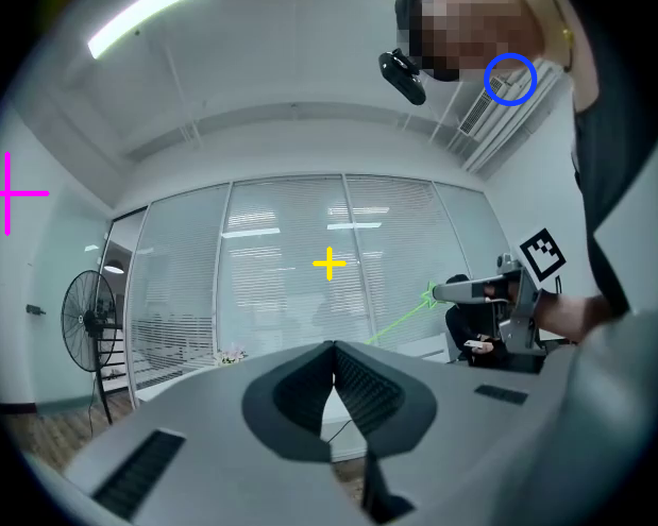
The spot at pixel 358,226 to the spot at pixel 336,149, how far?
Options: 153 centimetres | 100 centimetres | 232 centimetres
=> 100 centimetres
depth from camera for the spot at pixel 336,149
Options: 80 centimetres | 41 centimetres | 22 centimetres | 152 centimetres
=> 152 centimetres
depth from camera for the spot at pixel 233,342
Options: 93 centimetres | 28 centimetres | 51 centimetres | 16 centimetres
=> 93 centimetres
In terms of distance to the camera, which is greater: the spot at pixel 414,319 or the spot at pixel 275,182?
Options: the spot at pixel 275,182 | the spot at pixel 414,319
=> the spot at pixel 275,182
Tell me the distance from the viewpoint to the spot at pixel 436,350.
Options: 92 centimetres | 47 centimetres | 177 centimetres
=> 92 centimetres
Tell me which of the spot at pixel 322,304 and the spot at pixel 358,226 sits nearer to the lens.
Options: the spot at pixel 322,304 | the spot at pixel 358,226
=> the spot at pixel 322,304
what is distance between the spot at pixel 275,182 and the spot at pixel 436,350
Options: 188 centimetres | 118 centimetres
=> 188 centimetres
